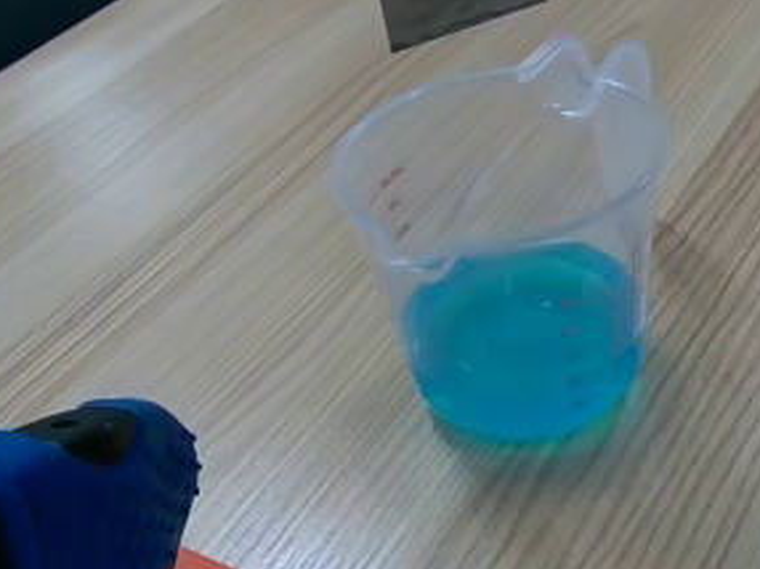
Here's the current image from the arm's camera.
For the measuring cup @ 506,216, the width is 7.5 cm.
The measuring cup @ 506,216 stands 8.4 cm high.
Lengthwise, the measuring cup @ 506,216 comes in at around 11.2 cm.
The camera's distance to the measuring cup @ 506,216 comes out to 35.0 cm.
